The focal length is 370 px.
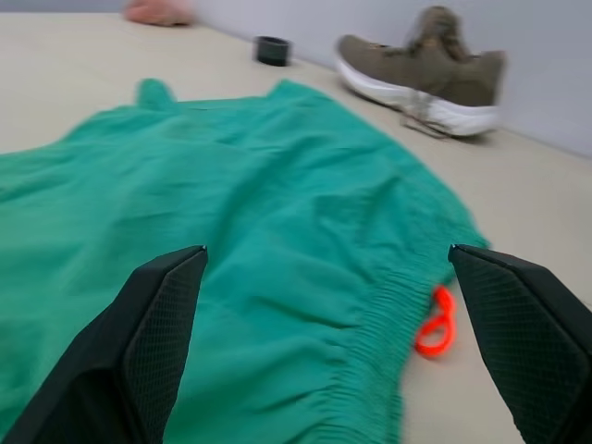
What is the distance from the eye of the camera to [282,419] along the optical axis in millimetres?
138

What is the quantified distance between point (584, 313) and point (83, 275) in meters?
0.187

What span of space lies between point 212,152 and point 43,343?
16.7 cm

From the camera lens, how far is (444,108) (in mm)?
479

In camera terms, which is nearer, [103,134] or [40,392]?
[40,392]

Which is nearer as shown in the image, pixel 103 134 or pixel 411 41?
pixel 103 134

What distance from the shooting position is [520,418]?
0.238 ft

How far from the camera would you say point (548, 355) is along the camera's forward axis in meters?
0.065

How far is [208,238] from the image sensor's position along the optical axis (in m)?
0.207

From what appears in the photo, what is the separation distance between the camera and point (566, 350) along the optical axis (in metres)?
0.061

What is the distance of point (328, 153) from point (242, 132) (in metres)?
0.081

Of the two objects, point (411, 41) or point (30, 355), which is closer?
point (30, 355)

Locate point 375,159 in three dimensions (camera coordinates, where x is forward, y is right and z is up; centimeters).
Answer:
(32.0, 7.3, 5.4)

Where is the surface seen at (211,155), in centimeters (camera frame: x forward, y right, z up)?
(26.7, -5.8, 4.8)

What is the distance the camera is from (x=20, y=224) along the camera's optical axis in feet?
0.656

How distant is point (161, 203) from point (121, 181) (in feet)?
0.112

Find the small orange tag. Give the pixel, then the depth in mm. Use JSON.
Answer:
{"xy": [434, 321], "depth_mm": 204}

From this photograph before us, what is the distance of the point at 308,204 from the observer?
0.780 ft
